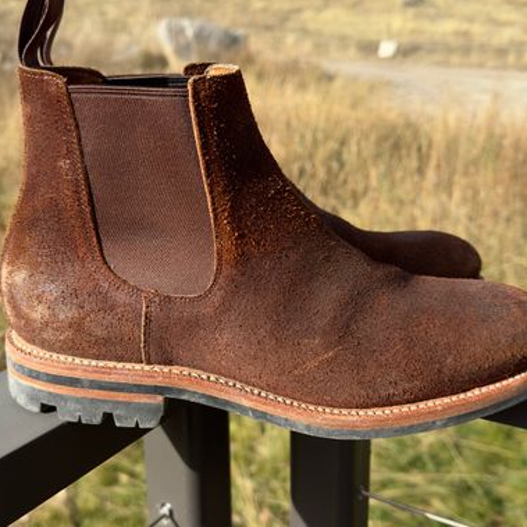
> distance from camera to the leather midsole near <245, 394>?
64.6 centimetres
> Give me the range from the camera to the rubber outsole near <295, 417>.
64.0 centimetres
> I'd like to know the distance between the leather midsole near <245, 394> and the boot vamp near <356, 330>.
7.1 centimetres
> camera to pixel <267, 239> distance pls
63.7 centimetres
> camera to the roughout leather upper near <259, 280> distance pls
63.5 centimetres
